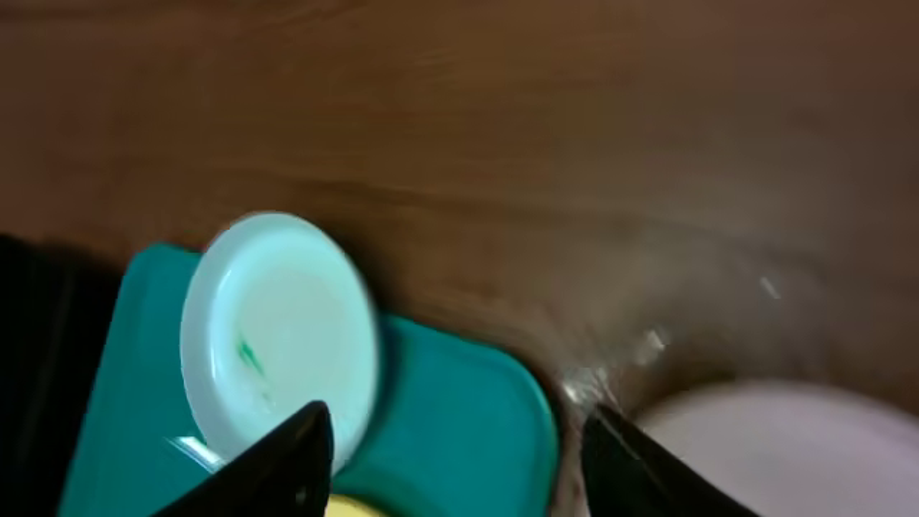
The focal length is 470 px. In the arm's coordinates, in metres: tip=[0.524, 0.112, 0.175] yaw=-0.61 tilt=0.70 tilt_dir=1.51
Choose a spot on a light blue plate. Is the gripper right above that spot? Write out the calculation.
Light blue plate: at (280, 338)
Spot straight below the gripper: (588, 367)
Error right in the image ≈ -0.220 m
Error up in the image ≈ 0.012 m
Image right, in the arm's axes = (cos(yaw), sin(yaw)) = (cos(-0.61), sin(-0.61)) = (0.820, -0.573)
Image up, in the arm's axes = (-sin(yaw), cos(yaw)) = (0.573, 0.820)
Move = error right × image right + error up × image up = -0.220 × (0.820, -0.573) + 0.012 × (0.573, 0.820) = (-0.174, 0.136) m
Goal = tip + move = (0.524, 0.112) + (-0.174, 0.136) = (0.350, 0.248) m
Distance to move = √((-0.174)² + 0.136²) = 0.221 m
Lined up (within 0.02 m)? 0.221 ≥ 0.02, so no
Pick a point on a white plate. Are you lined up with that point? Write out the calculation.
White plate: at (777, 445)
Spot straight below the gripper: (588, 367)
Error right in the image ≈ 0.086 m
Error up in the image ≈ -0.033 m
Image right, in the arm's axes = (cos(yaw), sin(yaw)) = (cos(-0.61), sin(-0.61)) = (0.820, -0.573)
Image up, in the arm's axes = (-sin(yaw), cos(yaw)) = (0.573, 0.820)
Move = error right × image right + error up × image up = 0.086 × (0.820, -0.573) + (-0.033) × (0.573, 0.820) = (0.052, -0.076) m
Goal = tip + move = (0.524, 0.112) + (0.052, -0.076) = (0.576, 0.036) m
Distance to move = √(0.052² + (-0.076)²) = 0.092 m
Lined up (within 0.02 m)? 0.092 ≥ 0.02, so no
